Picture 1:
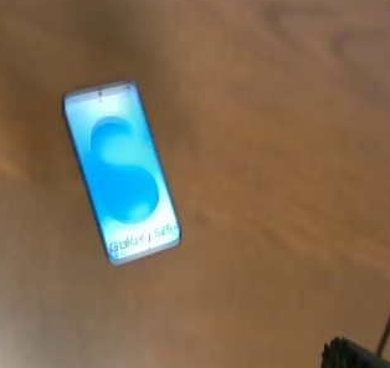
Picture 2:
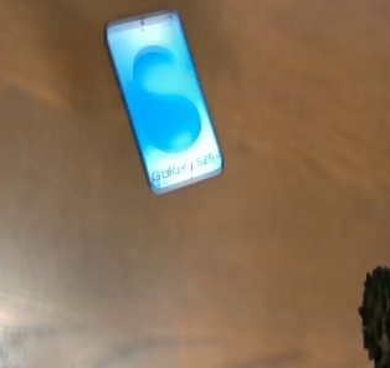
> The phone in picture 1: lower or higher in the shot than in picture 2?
lower
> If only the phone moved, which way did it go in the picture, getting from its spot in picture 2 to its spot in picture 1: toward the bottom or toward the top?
toward the bottom
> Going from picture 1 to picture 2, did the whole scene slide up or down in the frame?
up
